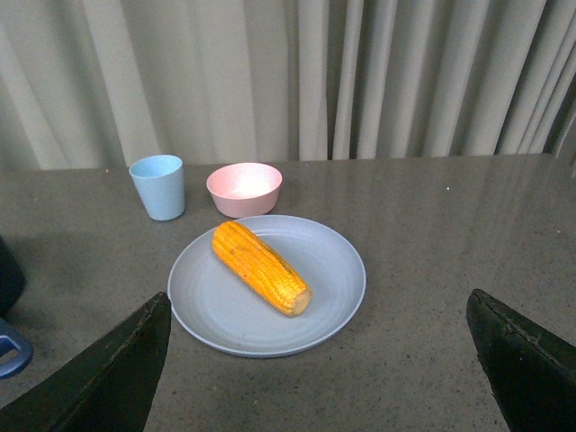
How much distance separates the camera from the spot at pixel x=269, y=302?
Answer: 39.2 centimetres
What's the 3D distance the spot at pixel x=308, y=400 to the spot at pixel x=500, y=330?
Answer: 26.6 centimetres
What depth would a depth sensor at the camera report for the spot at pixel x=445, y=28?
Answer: 62.9 centimetres
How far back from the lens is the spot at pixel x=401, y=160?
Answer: 75.4 centimetres
